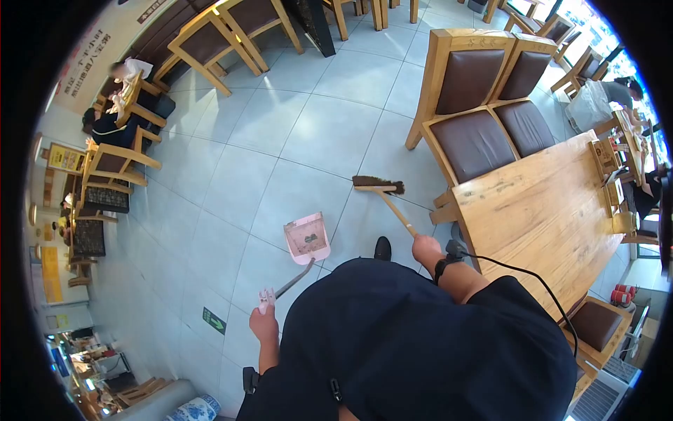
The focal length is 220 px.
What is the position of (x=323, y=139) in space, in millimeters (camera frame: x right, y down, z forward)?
(-185, -624, 1460)

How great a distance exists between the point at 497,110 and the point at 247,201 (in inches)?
70.93

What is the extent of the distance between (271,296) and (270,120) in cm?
149.5

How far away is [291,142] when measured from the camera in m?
1.493

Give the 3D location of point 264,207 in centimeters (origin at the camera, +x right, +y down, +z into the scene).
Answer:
(-61.7, -14.1, 148.8)

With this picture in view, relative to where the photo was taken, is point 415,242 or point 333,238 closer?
point 415,242

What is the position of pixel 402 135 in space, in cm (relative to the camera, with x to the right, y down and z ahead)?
(37.9, -64.3, 140.3)

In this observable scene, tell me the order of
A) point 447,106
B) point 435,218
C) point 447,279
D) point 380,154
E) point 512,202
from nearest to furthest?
point 447,279 → point 512,202 → point 447,106 → point 435,218 → point 380,154

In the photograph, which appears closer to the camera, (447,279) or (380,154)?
(447,279)

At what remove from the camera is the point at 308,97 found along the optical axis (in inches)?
58.84

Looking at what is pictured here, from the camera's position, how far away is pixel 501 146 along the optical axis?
33.38 inches

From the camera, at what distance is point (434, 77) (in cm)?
61.8

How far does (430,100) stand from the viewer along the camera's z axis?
2.528 ft

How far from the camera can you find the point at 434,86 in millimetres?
676

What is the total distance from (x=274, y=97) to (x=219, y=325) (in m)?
2.039

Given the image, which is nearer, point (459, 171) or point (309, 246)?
point (459, 171)

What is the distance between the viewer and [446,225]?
1.383m

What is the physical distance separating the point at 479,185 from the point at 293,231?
1.043 meters

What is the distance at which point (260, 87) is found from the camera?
1.576 metres

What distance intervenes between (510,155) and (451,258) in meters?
0.846

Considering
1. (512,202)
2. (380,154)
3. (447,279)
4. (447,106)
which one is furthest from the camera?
(380,154)

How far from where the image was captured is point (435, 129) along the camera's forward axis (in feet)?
3.002

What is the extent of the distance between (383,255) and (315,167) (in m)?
0.750
